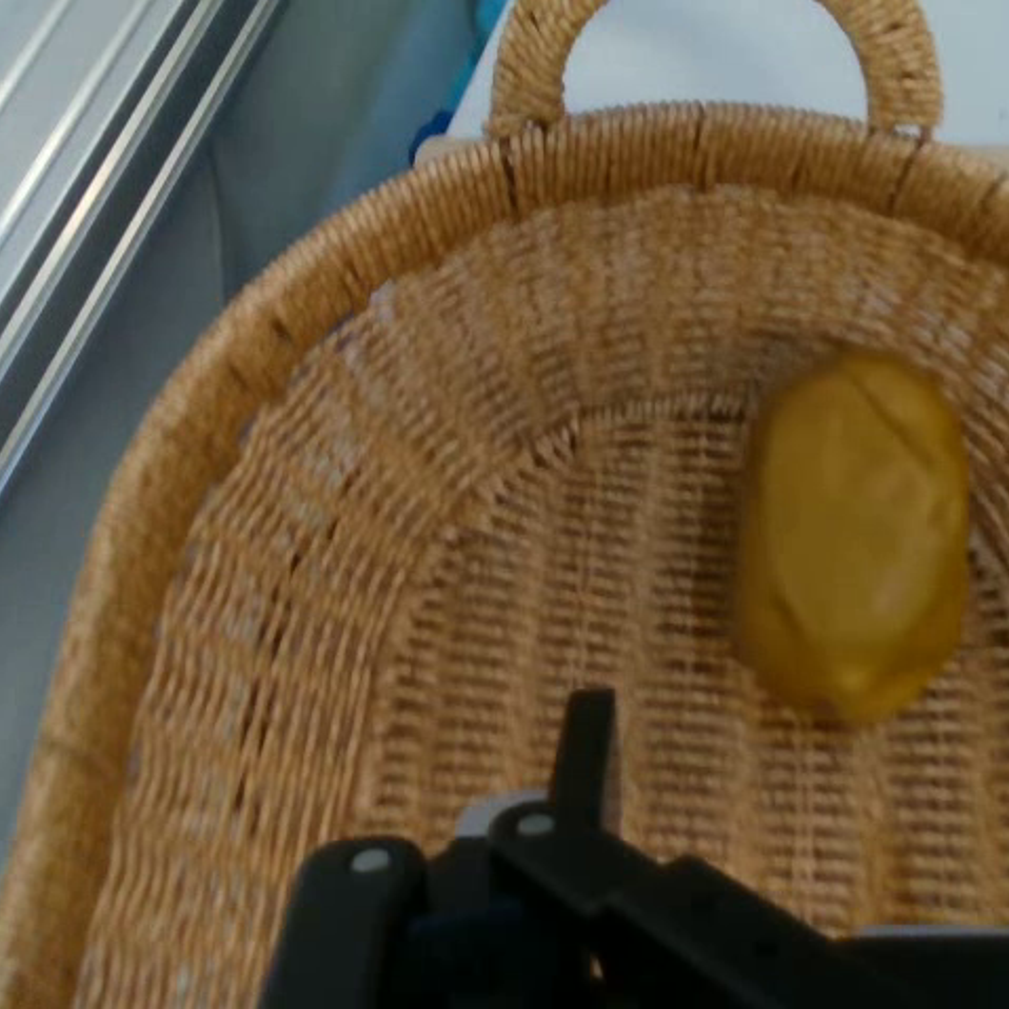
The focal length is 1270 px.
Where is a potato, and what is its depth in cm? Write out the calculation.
Pixel: (856, 538)
Endpoints: (851, 348), (851, 727)
Size in pixels = 727 - 348 = 379 px
True size ≈ 8.9 cm
Distance from the camera = focal length × true size / size in pixels = 1270 × 8.9 / 379 = 29.8 cm
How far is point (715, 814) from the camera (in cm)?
31.1
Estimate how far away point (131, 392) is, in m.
0.557
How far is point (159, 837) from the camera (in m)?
0.287
